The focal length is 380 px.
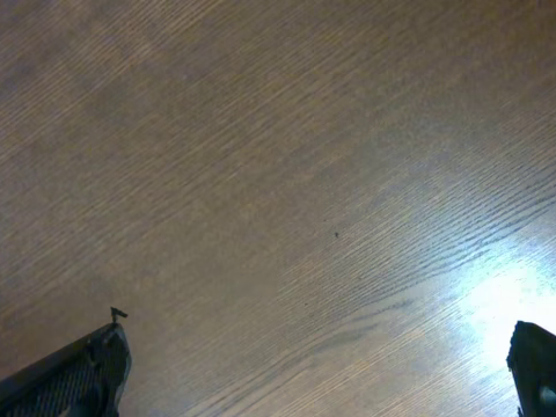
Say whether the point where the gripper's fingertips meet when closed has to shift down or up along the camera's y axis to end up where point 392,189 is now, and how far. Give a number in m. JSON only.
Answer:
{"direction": "up", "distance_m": 0.049}

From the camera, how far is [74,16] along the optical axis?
27.7 centimetres

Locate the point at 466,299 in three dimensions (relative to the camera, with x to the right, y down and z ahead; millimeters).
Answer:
(156, 76, 299)

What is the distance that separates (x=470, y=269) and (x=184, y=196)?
23.6 centimetres

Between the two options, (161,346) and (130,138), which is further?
(161,346)

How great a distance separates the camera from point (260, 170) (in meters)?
0.289

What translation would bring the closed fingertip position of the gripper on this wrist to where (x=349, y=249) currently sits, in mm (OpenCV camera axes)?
(49, -2, 201)

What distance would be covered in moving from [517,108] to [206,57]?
0.238 m

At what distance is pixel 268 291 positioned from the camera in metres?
0.304

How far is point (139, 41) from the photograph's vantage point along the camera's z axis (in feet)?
0.910

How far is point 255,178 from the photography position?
0.290 m

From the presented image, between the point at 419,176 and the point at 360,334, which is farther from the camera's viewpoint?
the point at 360,334

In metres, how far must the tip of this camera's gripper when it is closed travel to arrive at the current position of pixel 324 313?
0.219

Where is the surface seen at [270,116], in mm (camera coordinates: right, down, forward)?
(-5, -69, 282)

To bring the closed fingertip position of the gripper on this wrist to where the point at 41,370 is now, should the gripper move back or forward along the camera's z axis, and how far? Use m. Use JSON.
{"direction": "back", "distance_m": 0.022}

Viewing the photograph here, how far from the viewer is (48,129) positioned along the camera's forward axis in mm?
290

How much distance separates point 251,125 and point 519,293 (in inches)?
10.18

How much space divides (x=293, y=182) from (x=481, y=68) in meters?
0.167

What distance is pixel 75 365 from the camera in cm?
7.8

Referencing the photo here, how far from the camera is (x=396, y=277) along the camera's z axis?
29.8 centimetres

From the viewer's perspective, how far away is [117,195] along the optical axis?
0.295 m

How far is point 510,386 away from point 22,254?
0.417 m

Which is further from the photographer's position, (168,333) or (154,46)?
(168,333)

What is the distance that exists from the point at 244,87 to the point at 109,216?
14.2 cm

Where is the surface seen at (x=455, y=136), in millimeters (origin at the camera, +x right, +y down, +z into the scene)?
(138, -56, 279)
